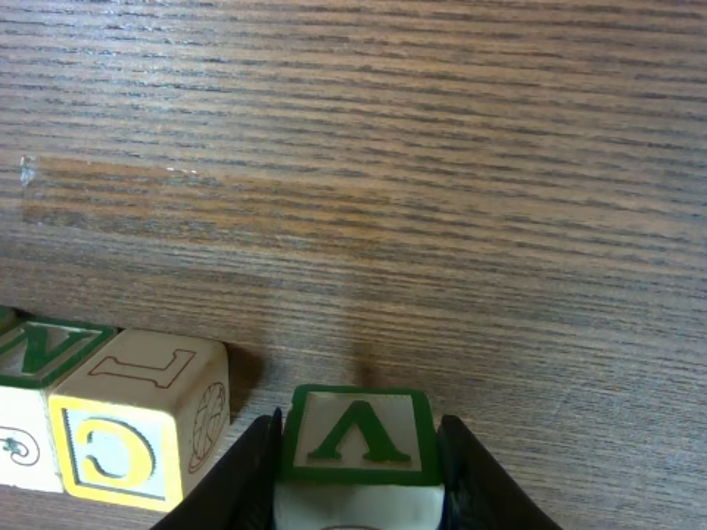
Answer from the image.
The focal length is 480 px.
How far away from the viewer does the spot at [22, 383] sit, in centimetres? Roughly 10.5 cm.
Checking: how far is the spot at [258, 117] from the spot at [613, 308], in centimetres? 9.2 cm
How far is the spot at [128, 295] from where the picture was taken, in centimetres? Roughly 12.6 cm.
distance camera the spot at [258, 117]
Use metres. Approximately 0.105 m.
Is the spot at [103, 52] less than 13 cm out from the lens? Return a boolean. true
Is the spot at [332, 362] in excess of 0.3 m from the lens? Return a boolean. false
